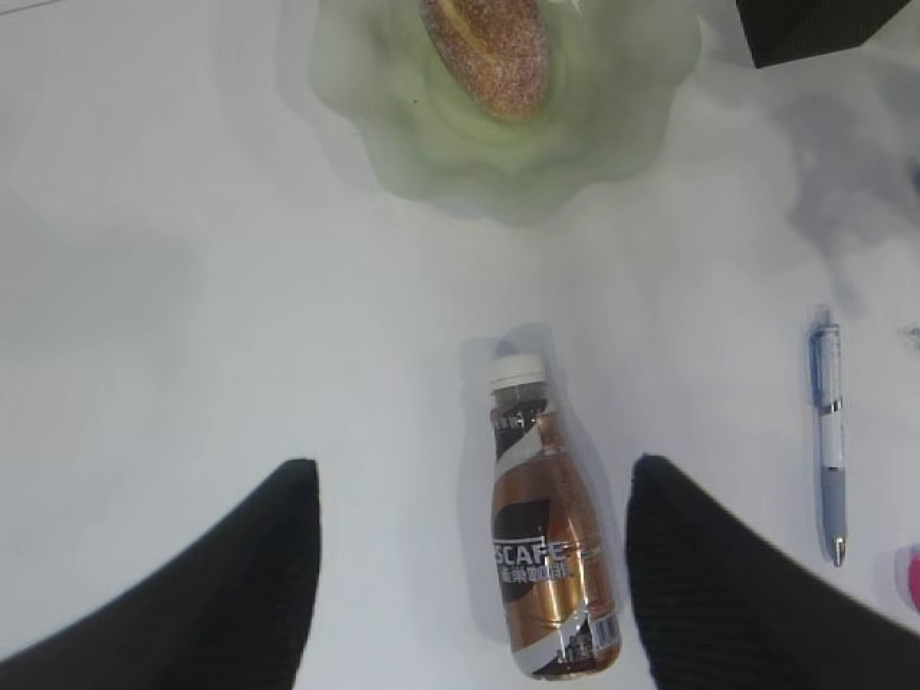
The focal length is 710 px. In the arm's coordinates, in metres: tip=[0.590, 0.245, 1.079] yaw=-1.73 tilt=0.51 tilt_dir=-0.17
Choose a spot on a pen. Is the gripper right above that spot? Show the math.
Pen: pixel (825, 341)
Where the gripper would land: (460, 448)
Error right in the picture ~ 0.213 m
Error up in the picture ~ 0.066 m
Picture right, in the arm's axes = (cos(yaw), sin(yaw)) = (cos(-1.73), sin(-1.73)) = (-0.159, -0.987)
Picture up, in the arm's axes = (-sin(yaw), cos(yaw)) = (0.987, -0.159)
Move = error right * picture right + error up * picture up = 0.213 * (-0.159, -0.987) + 0.066 * (0.987, -0.159) = (0.031, -0.221) m
New position = tip + move = (0.590, 0.245) + (0.031, -0.221) = (0.621, 0.024) m
Distance to move = sqrt(0.031**2 + (-0.221)**2) = 0.223 m
Lined up (within 0.02 m)? 0.223 >= 0.02, so no
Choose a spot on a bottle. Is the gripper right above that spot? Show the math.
Bottle: pixel (551, 561)
Where the gripper would land: (460, 448)
Error right in the picture ~ 0.045 m
Error up in the picture ~ -0.053 m
Picture right, in the arm's axes = (cos(yaw), sin(yaw)) = (cos(-1.73), sin(-1.73)) = (-0.159, -0.987)
Picture up, in the arm's axes = (-sin(yaw), cos(yaw)) = (0.987, -0.159)
Move = error right * picture right + error up * picture up = 0.045 * (-0.159, -0.987) + (-0.053) * (0.987, -0.159) = (-0.059, -0.036) m
New position = tip + move = (0.590, 0.245) + (-0.059, -0.036) = (0.531, 0.209) m
Distance to move = sqrt((-0.059)**2 + (-0.036)**2) = 0.069 m
Lined up (within 0.02 m)? 0.069 >= 0.02, so no
